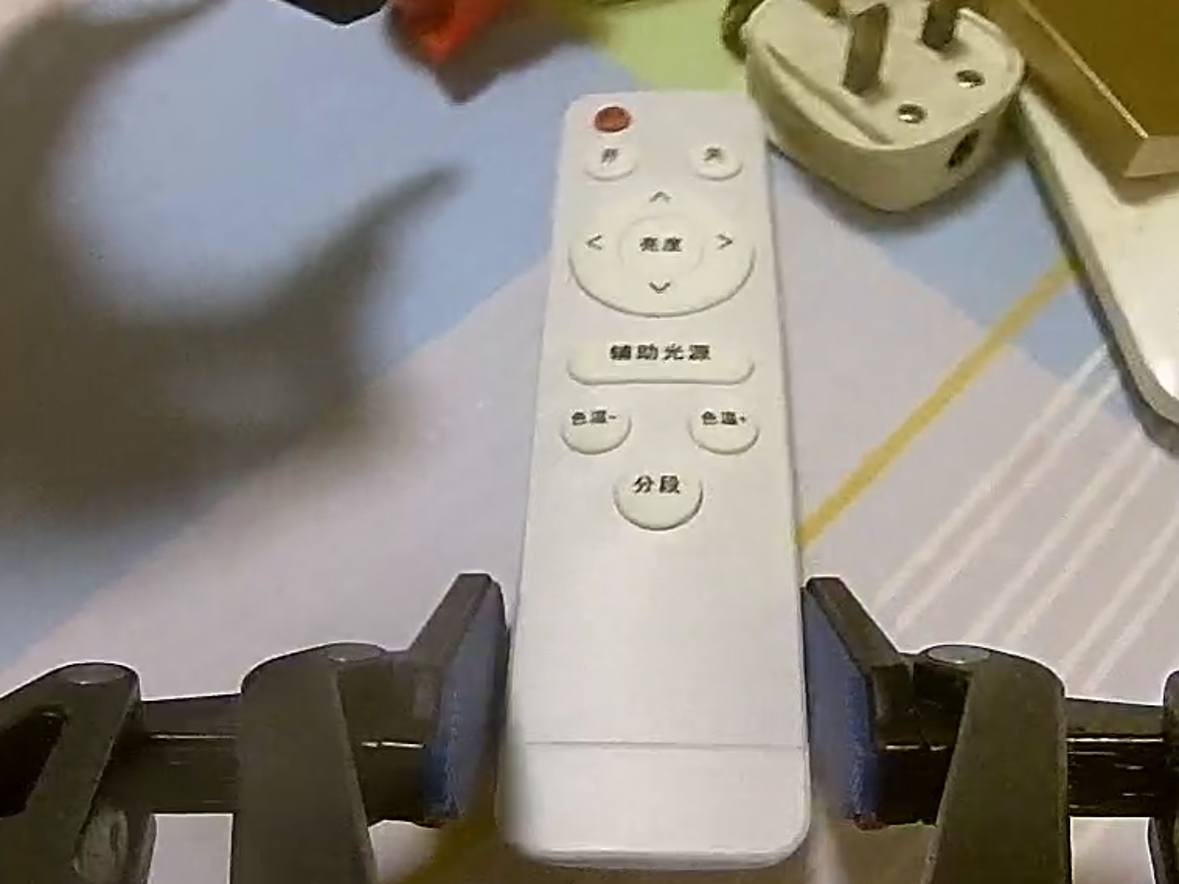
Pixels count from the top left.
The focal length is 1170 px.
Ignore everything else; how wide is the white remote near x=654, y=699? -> 34 mm
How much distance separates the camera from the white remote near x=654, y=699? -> 128 mm
